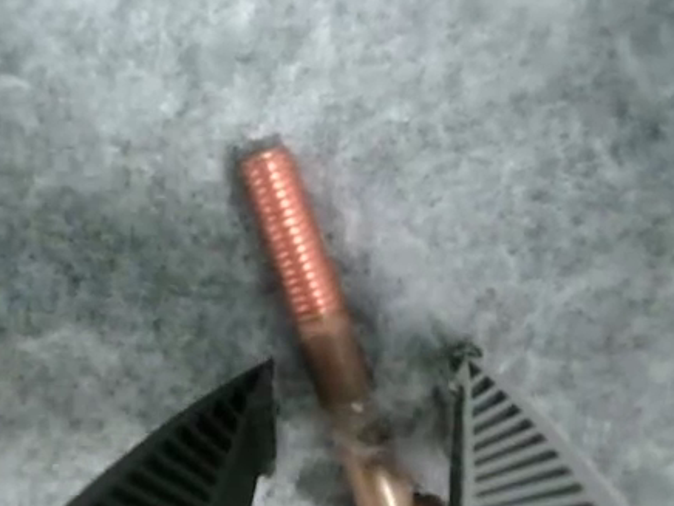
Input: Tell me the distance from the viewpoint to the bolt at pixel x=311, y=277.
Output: Depth: 10.9 centimeters.
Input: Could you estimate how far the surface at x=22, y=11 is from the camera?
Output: Estimated at 10.6 centimeters.
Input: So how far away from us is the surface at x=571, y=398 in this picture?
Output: It's about 12.0 centimeters away.
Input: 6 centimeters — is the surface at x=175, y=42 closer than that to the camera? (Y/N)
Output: N
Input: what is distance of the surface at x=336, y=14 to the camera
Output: It's about 10.7 centimeters away.
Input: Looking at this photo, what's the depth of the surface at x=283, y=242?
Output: The camera is 10.8 centimeters from the surface at x=283, y=242.
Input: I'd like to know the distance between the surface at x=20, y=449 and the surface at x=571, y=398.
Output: Roughly 9.5 centimeters in a straight line.
